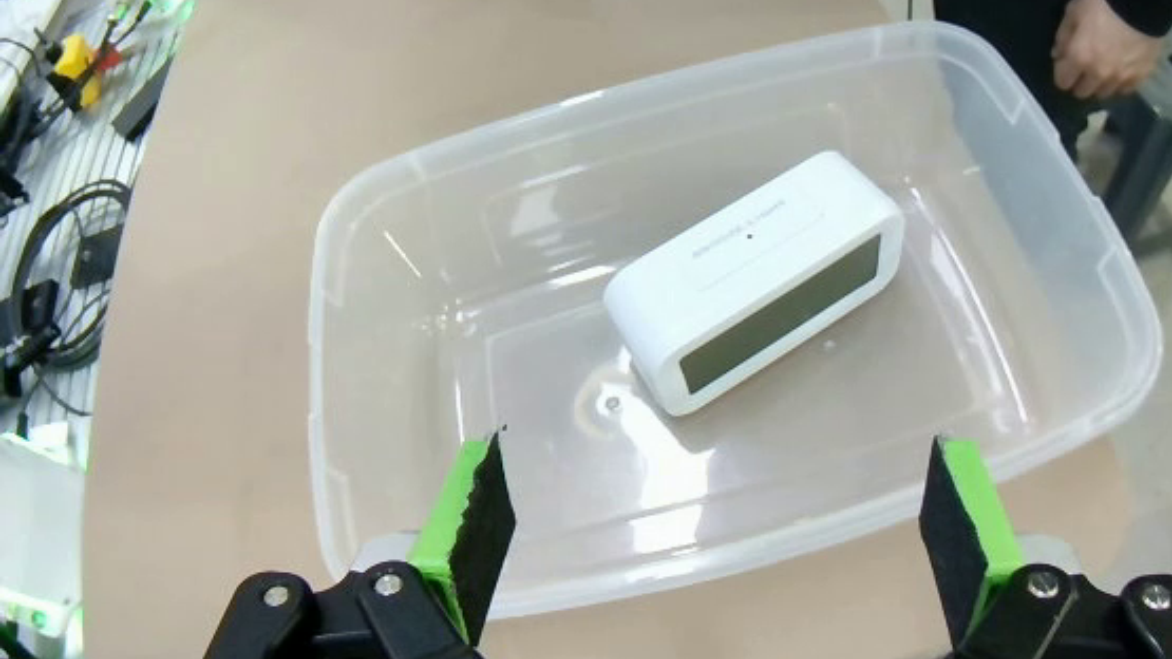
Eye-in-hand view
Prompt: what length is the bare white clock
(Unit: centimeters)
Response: approx. 13.3 cm

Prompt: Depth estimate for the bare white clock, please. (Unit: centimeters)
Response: approx. 31.9 cm

